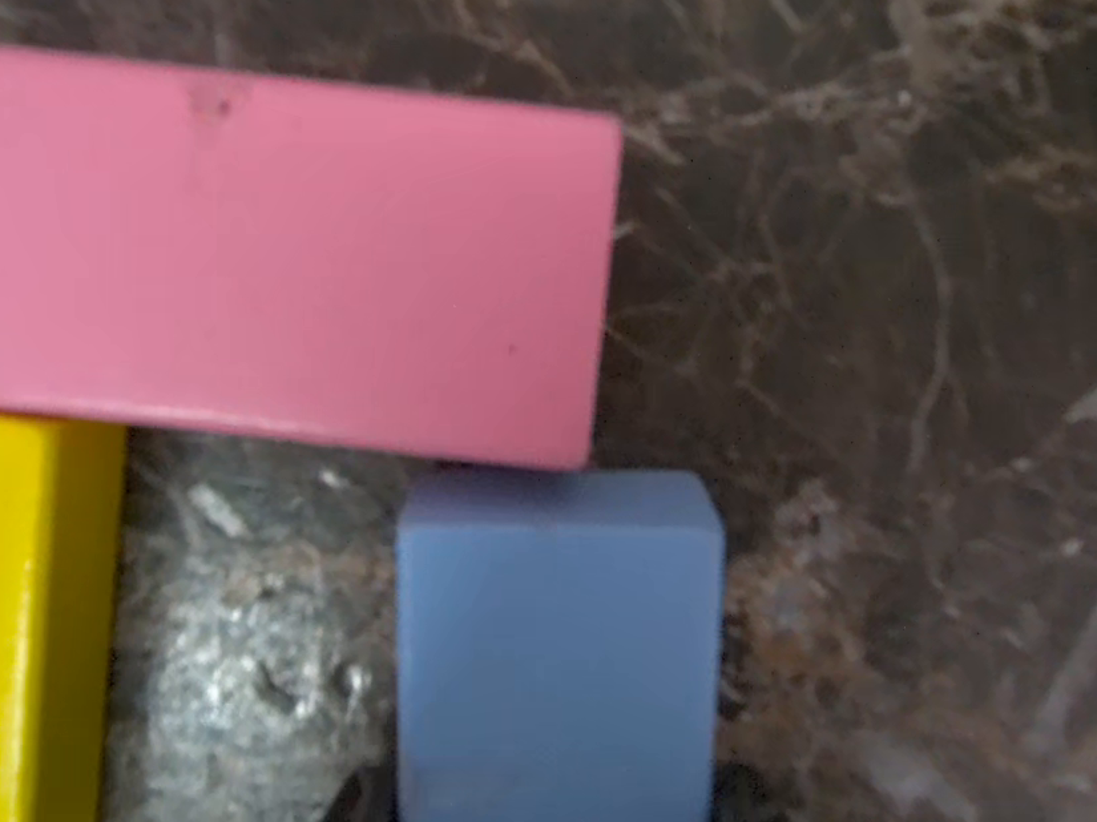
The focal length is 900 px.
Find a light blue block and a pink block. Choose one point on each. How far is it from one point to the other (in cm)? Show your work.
Light blue block: at (561, 577), depth ≈ 7.9 cm
Pink block: at (189, 250), depth ≈ 7.5 cm
Difference in the image plane ≈ 4.1 cm
Depth difference = 7.9 − 7.5 = 0.4 cm
Straight-line distance = √(difference in the image plane² + depth difference²) = √(4.1² + 0.4²) = 4.1 cm
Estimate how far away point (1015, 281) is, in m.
0.090
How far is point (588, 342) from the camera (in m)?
0.076
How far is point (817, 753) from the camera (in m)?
0.098
